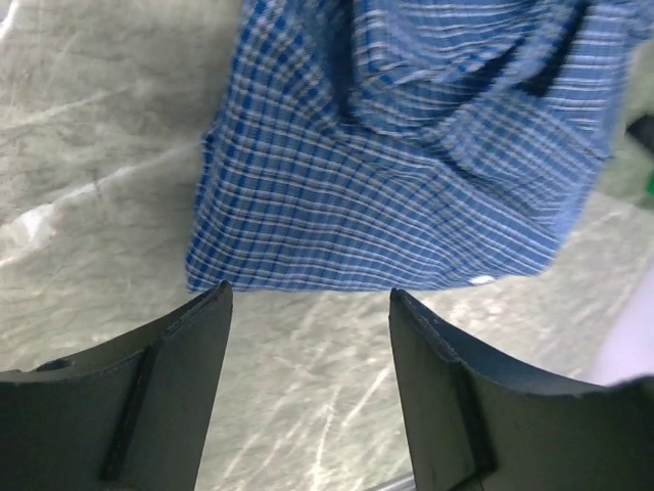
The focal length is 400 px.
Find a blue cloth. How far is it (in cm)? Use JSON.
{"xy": [410, 143], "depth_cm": 16.0}
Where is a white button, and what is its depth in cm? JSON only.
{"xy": [480, 280], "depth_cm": 23.3}
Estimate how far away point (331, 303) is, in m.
0.256
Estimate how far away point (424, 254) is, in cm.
21.6
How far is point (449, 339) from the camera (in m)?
0.095
